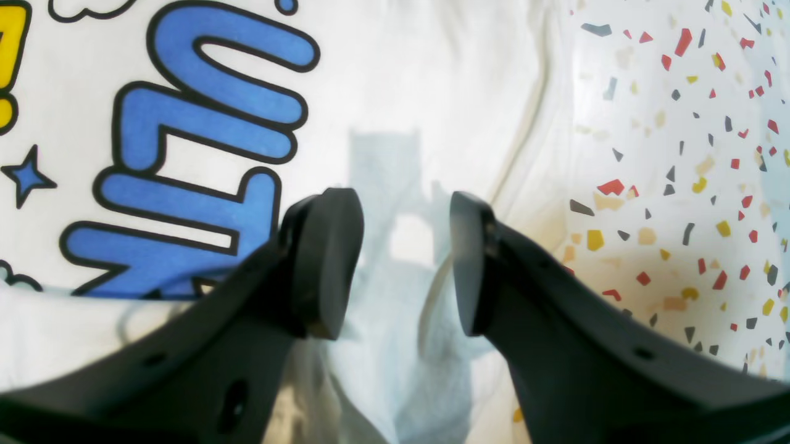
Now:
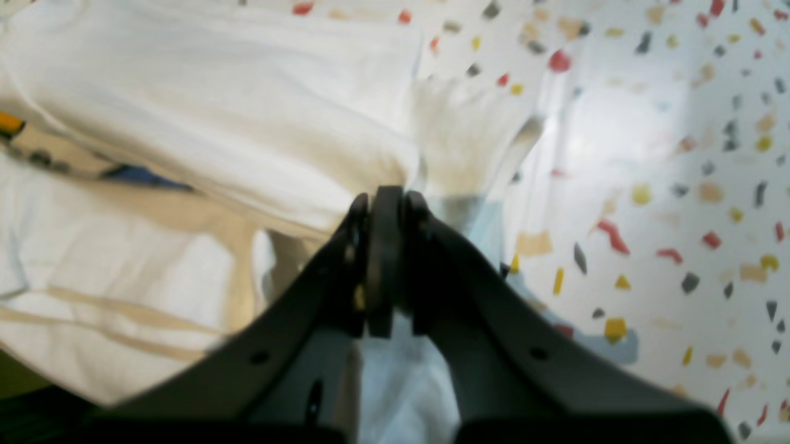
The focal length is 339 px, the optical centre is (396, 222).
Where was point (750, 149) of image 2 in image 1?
[686, 193]
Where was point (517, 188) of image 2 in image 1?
hidden
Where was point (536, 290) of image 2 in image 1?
hidden
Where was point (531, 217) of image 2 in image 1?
hidden
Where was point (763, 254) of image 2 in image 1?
[685, 285]
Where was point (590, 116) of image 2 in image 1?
[565, 163]
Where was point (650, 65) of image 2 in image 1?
[618, 111]
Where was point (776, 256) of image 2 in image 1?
[694, 286]
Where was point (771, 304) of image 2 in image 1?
[687, 326]
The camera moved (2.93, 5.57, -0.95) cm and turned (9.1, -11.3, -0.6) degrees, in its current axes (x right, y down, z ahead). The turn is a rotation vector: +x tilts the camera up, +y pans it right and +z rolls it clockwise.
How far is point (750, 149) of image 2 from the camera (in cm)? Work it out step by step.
Match in image 1: (686, 193)
Lens distortion: small
Corrected for the turn = (686, 193) rotated by (-9.1, 11.3, 0.6) degrees = (827, 251)
Shift in y = 251 − 149 = 102 px
Pixels from centre = 251 − 222 = 29 px
Depth = (focal length × move down − pixels from centre × move ahead) ÷ shift = (339 × 5.57 − 29 × (-0.95)) ÷ 102 = (1888.23 − (-27.55)) ÷ 102 = 1915.78 ÷ 102 = 18.8 cm
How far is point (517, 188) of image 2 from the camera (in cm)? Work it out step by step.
Match in image 1: hidden, so can't triangulate
Depth ≈ 18.2 cm
